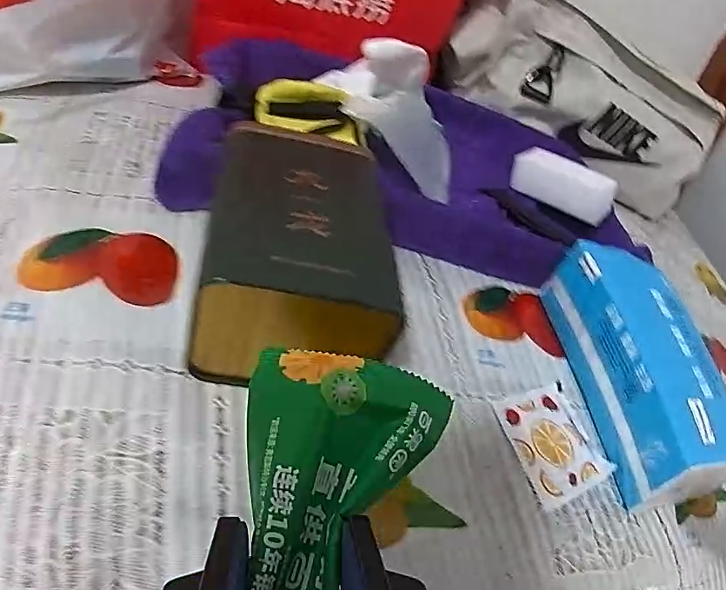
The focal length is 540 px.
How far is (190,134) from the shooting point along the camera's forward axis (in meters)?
0.28

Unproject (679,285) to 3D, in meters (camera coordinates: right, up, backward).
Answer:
(0.328, 0.025, -0.485)

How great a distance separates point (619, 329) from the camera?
0.915ft

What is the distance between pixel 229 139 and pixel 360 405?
0.17 m

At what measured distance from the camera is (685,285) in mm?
492

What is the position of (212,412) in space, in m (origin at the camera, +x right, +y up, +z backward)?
(-0.062, -0.048, -0.211)

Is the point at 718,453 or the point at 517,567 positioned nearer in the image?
the point at 517,567

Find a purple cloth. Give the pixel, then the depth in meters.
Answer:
(466, 177), 0.428 meters

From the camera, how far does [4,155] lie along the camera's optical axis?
0.914 ft

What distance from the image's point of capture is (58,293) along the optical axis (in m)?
0.22

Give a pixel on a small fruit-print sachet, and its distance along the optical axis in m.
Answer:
(549, 447), 0.262 m

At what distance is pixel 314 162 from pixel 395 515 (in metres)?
0.16

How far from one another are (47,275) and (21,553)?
13.9cm

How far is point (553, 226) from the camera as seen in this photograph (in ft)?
1.34

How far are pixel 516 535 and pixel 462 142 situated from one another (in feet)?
1.16

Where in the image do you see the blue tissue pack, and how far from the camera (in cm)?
[640,368], 26.1 cm

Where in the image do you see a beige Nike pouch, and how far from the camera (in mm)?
[588, 108], 478 mm

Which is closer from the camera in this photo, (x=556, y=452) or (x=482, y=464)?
(x=482, y=464)

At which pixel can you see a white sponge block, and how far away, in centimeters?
(562, 186), 41.0 centimeters

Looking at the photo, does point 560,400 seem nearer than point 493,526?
No

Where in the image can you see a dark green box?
[301,255]

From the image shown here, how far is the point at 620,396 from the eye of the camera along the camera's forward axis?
0.27 m

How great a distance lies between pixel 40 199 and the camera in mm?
262
